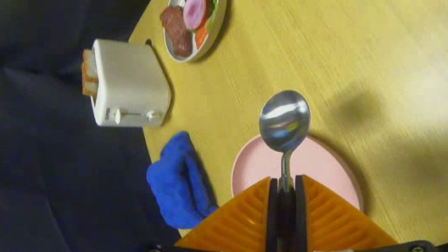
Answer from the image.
Q1. Could you estimate how far the spot at pixel 219,204 is from the camera, in cm?
A1. 49.0 cm

Q2. Find the depth of the spot at pixel 384,221. Answer in cm.
A2. 26.1 cm

Q3. Does the camera see the crumpled blue cloth near 178,179 from a shorter distance than the pink plate near 324,167?
A3. no

Q4. Tell me the distance between the spot at pixel 207,20 and the pink plate near 324,167. Answer in cm.
A4. 33.1 cm

Q5. Please verify whether the lens is less than 110 cm from the white toaster near 129,84.
A5. yes

